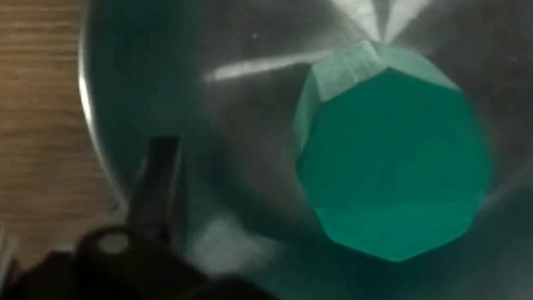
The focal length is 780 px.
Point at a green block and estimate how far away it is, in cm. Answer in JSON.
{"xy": [395, 161], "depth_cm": 14.5}
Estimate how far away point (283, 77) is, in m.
0.191
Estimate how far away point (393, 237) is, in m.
0.148
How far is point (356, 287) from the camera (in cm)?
18.8
